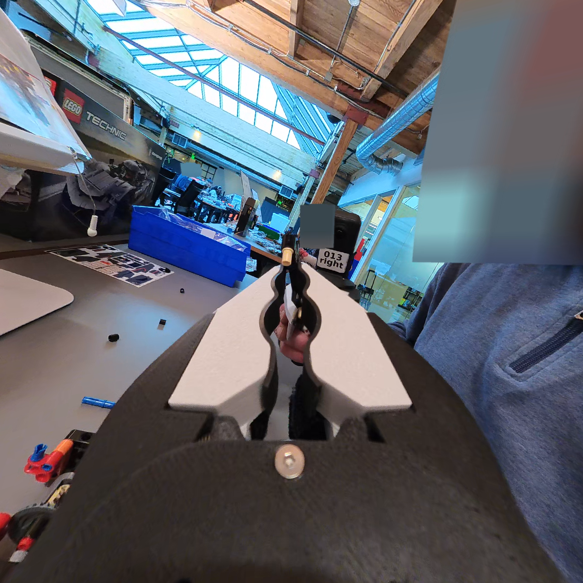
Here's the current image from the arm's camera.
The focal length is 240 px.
Point (412, 56) is at a depth of 3.01 meters.
Looking through the camera, point (306, 2) is about 2.97 meters away.
From the lens, point (24, 389) is about 0.20 meters away.
From where the picture was taken, point (83, 77) is about 0.67 meters away.
The depth of point (413, 99) minus the depth of point (6, 250) comes out to 2.17 meters.
Between point (412, 56) and point (306, 2), the distance is 1.44 meters.
Relative to the camera, point (386, 122) sits at a depth of 3.19 meters.
